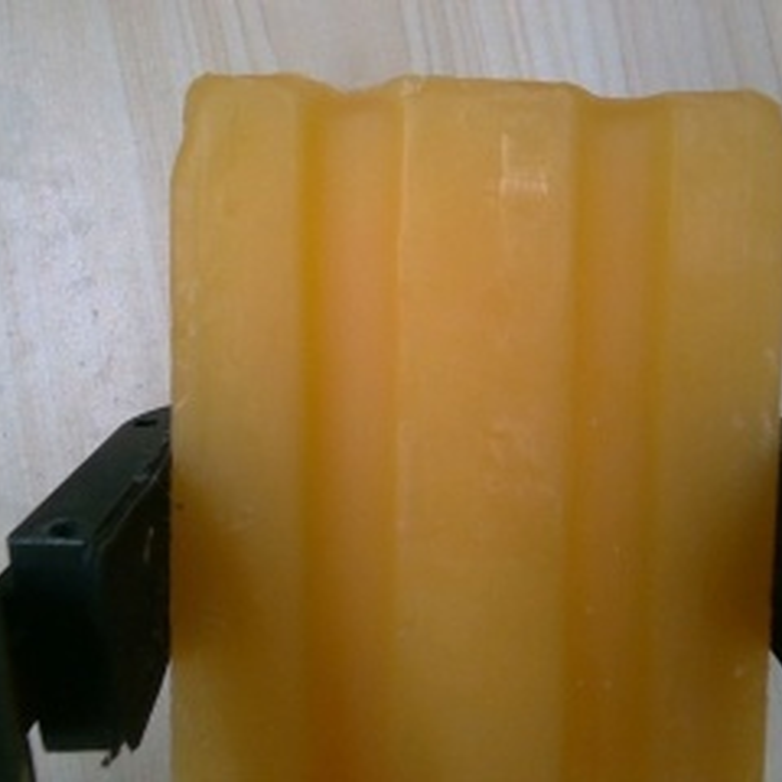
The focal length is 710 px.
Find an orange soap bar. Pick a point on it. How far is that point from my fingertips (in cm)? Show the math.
Where the fingertips would meet: pixel (445, 431), depth: about 11.2 cm
Orange soap bar: pixel (480, 259), depth: about 7.6 cm
Ahead = object depth - fingertip depth = 7.6 - 11.2 = -3.6 cm
Right of the fingertips: about 0.1 cm
Down from the fingertips: about -2.1 cm
Distance = sqrt(ahead^2 + right^2 + down^2) = sqrt((-3.6)^2 + 0.1^2 + (-2.1)^2) = 4.2 cm
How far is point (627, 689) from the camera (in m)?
0.077
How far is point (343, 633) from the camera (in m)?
0.077
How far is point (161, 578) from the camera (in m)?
0.078
